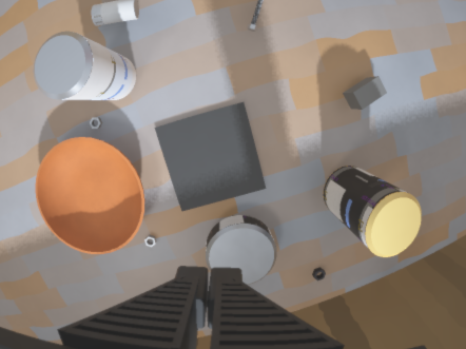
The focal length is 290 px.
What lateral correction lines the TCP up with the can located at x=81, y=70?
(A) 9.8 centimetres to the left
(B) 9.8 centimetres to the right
A
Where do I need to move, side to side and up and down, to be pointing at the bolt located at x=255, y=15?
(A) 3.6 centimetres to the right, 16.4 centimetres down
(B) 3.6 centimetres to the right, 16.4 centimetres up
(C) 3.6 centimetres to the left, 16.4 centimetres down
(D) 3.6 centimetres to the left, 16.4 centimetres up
B
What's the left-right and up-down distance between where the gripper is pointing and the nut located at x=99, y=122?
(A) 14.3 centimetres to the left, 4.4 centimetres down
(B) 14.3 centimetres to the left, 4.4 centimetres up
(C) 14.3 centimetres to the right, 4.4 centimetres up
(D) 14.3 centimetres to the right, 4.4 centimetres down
B
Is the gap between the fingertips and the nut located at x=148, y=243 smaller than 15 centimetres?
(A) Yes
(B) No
B
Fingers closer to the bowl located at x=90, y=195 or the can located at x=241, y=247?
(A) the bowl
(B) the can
B
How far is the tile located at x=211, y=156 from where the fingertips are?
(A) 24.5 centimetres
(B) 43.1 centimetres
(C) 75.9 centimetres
A
